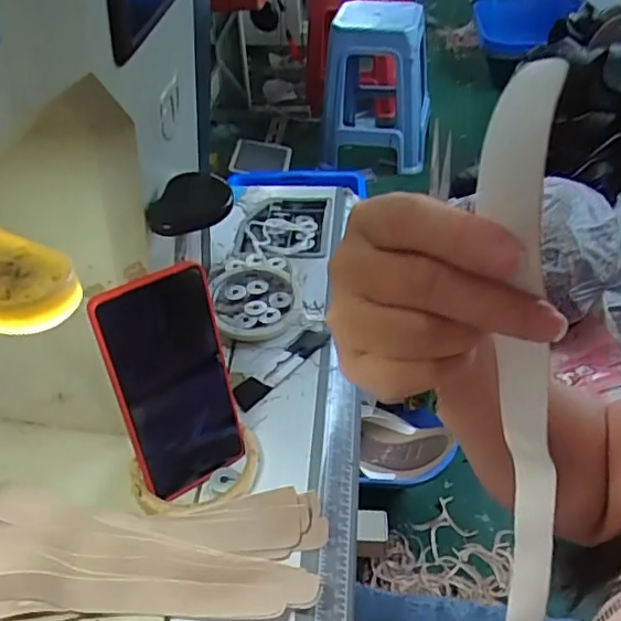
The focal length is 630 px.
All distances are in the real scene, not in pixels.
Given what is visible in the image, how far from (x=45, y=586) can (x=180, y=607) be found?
0.277ft

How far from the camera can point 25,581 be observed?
392 mm

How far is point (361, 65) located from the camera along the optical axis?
2029mm

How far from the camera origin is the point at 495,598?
115.3 cm

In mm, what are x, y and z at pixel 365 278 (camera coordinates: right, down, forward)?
(19, -11, 221)

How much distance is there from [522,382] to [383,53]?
1.903 metres

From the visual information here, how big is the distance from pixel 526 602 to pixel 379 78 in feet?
6.801

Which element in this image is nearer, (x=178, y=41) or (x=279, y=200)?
(x=178, y=41)

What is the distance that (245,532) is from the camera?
16.80 inches

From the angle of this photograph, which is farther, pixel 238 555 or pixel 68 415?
pixel 68 415

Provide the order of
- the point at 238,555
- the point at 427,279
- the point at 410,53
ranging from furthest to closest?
the point at 410,53 > the point at 238,555 > the point at 427,279

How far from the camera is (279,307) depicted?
601 millimetres

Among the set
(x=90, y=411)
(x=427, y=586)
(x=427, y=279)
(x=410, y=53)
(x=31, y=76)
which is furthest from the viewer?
(x=410, y=53)

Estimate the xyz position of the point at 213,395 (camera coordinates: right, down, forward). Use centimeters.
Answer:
(-11.2, 9.8, 72.9)

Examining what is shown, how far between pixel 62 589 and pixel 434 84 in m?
2.228

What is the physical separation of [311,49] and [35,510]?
2188mm

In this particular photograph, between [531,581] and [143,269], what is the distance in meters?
0.289

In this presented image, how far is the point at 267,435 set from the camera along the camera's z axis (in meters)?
0.502

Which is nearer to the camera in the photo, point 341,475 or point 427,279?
point 427,279

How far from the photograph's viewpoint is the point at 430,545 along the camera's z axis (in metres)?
1.229

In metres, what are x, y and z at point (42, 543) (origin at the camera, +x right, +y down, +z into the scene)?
(-0.172, 0.150, 0.405)

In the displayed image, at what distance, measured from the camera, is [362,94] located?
2210 millimetres

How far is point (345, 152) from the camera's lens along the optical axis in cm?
225.2
